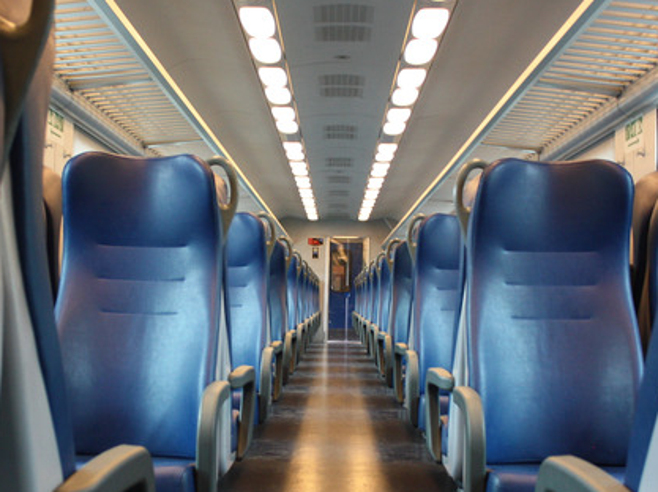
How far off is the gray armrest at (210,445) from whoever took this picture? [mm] The camera is 1524 millimetres from the gray armrest at (210,445).
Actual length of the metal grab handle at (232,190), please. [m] Best guess, 0.203 metres.
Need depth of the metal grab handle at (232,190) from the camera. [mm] 1746 millimetres or so.
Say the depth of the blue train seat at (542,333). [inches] 65.9 inches.
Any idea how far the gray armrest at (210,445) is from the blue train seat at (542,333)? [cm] Around 89.4 centimetres.
